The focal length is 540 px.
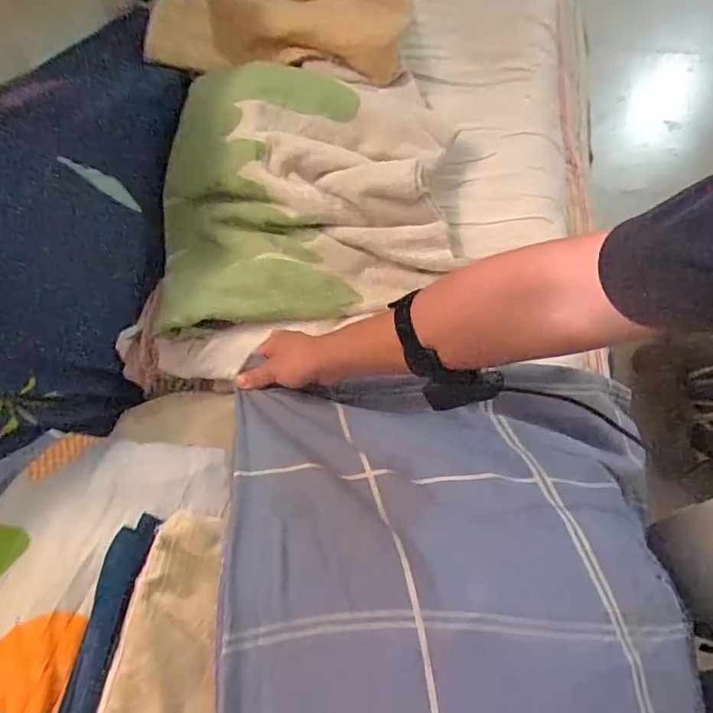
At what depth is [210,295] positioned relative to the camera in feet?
2.200

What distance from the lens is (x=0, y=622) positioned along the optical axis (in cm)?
43.3

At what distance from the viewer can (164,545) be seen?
16.92 inches

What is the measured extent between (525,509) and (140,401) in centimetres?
49.9

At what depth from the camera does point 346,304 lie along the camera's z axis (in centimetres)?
69.2

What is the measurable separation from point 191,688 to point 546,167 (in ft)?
2.448

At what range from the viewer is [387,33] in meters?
0.935

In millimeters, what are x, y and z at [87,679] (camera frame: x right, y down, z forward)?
(-205, 247, 409)

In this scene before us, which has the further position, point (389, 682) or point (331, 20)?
point (331, 20)

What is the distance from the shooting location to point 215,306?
664 millimetres

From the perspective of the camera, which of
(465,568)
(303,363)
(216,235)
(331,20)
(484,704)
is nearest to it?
(484,704)

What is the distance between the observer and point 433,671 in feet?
1.299

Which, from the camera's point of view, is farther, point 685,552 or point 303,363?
point 685,552

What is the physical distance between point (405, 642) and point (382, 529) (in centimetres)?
9.2

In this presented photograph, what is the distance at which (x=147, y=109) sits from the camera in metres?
0.835

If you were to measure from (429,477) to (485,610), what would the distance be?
0.442 ft

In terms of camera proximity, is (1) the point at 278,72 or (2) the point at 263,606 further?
(1) the point at 278,72

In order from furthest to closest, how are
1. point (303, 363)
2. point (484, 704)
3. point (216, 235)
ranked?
1. point (216, 235)
2. point (303, 363)
3. point (484, 704)

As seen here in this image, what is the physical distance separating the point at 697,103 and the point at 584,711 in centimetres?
179.6

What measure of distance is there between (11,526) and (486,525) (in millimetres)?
435

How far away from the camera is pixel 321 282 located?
701 millimetres

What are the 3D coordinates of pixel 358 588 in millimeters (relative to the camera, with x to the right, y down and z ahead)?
(2, 186, 429)

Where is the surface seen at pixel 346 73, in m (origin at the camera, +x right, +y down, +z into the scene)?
(-0.015, -0.442, 0.834)
